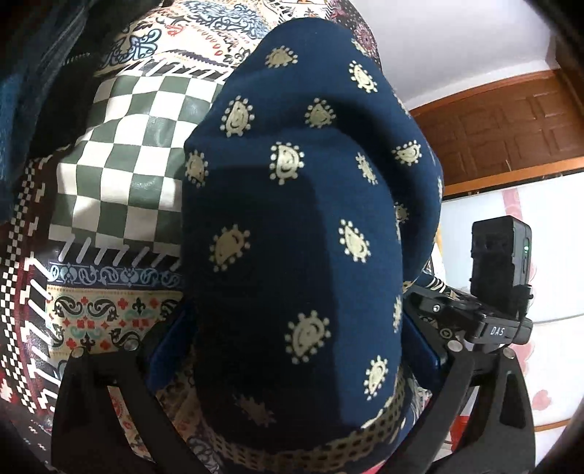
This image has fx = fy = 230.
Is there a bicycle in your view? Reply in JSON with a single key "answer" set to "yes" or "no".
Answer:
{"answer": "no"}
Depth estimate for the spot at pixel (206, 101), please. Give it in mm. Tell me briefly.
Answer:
About 96 mm.
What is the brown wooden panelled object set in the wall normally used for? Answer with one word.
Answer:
Entry
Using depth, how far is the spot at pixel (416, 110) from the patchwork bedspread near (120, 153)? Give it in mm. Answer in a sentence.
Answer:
The distance is about 2194 mm.
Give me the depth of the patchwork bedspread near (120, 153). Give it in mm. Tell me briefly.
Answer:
74 mm from the camera.
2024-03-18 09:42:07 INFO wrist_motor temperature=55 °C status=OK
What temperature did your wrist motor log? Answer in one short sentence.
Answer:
The wrist motor logged a temperature of 55 °C.
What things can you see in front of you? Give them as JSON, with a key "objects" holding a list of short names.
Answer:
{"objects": ["navy cloth with pale sun-like motifs", "multi-patterned fabric", "black gripper", "brown wooden door", "white wall"]}
